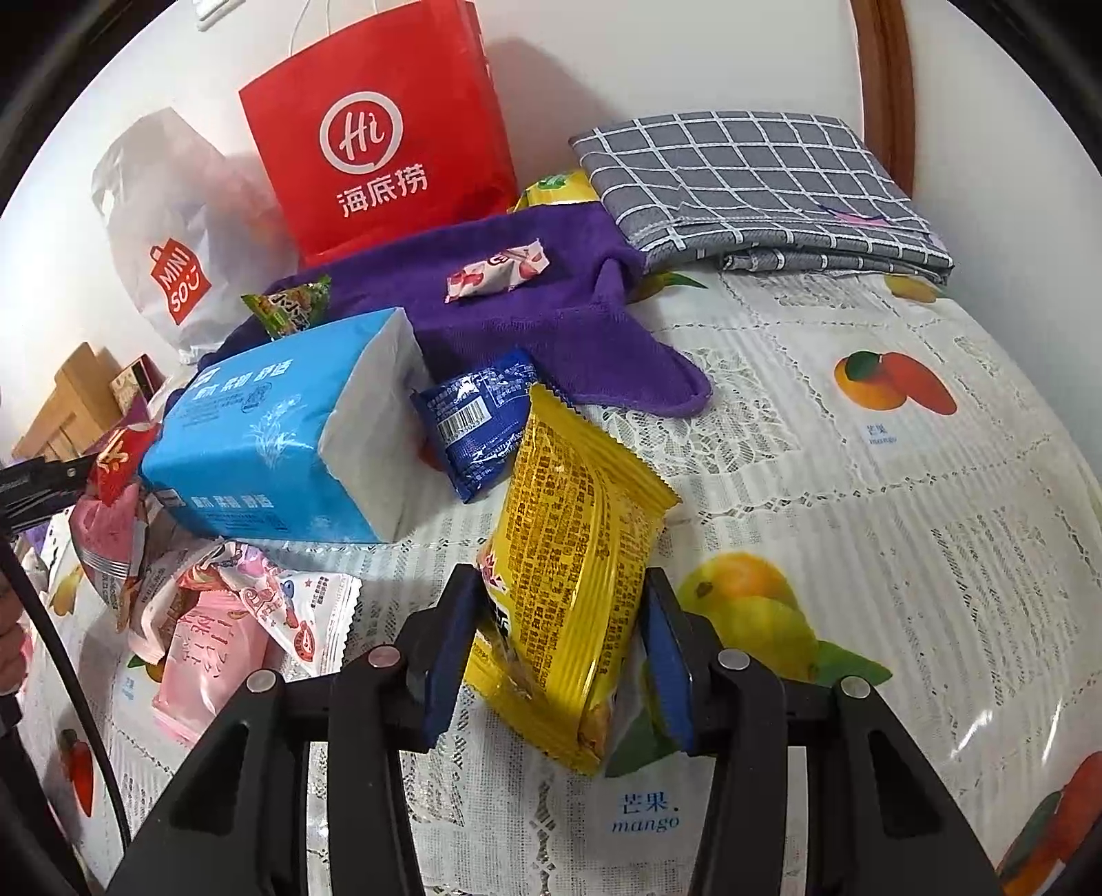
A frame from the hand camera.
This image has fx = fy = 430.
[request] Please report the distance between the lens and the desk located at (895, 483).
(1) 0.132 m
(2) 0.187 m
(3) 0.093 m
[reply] (1) 0.132 m
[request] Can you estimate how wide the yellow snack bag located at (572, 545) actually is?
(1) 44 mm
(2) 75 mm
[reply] (1) 44 mm
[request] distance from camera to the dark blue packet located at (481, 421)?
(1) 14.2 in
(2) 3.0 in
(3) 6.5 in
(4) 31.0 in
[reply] (3) 6.5 in
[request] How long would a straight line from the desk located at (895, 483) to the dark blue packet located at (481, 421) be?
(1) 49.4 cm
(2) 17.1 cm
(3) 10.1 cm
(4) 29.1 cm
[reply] (2) 17.1 cm
